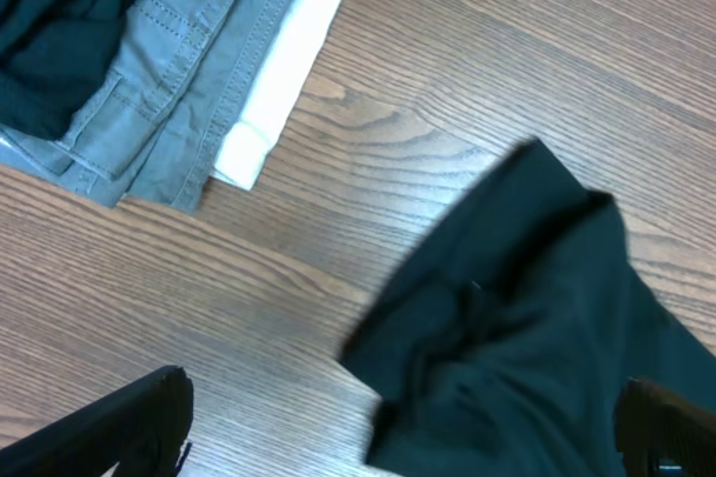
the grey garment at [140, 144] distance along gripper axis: 17cm
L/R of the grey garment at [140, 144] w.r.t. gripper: Left
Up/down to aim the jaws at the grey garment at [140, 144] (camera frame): Up
